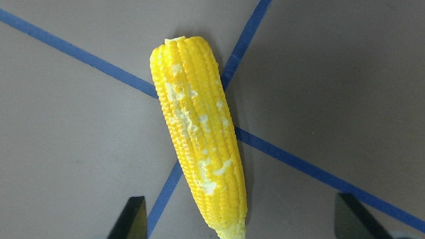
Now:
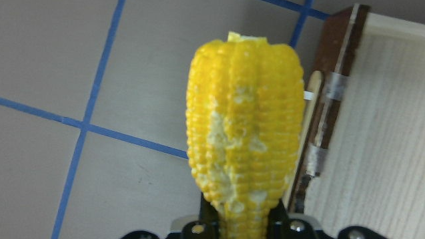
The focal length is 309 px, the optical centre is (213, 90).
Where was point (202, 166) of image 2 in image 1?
moved
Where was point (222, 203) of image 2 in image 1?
moved
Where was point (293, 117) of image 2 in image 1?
moved
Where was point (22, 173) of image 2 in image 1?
[93, 172]
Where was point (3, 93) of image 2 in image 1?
[87, 42]
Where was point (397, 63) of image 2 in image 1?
out of view
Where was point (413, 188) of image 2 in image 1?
out of view
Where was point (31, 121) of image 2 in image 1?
[123, 95]
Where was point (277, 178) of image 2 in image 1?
moved
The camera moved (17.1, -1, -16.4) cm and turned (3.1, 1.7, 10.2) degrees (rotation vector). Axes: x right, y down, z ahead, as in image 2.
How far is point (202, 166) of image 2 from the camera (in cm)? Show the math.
Same point in image 1: it moved, so can't triangulate
Depth by eye ≈ 12.7 cm
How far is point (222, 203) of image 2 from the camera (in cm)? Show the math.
Same point in image 1: it moved, so can't triangulate
Depth by eye ≈ 12.6 cm
